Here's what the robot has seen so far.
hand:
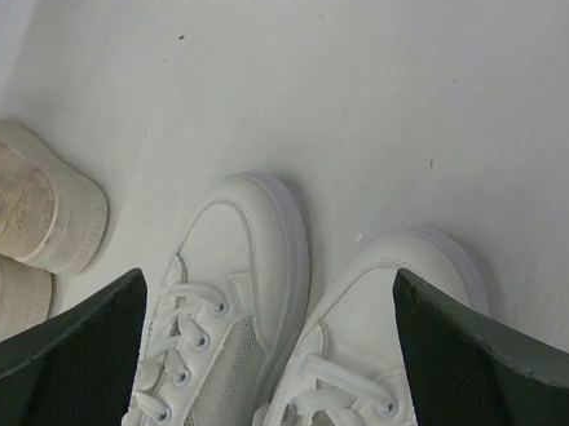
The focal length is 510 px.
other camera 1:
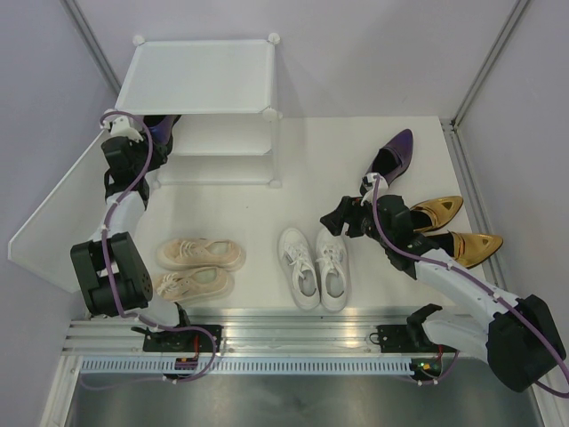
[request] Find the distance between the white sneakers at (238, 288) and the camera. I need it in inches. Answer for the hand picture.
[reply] 10.3 inches
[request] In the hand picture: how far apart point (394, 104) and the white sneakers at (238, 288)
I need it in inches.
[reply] 5.5 inches
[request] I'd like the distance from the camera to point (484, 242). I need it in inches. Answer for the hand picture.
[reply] 10.0 inches
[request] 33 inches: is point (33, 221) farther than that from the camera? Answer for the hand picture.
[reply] no
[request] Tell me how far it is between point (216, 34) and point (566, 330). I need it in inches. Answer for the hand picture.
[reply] 11.8 inches
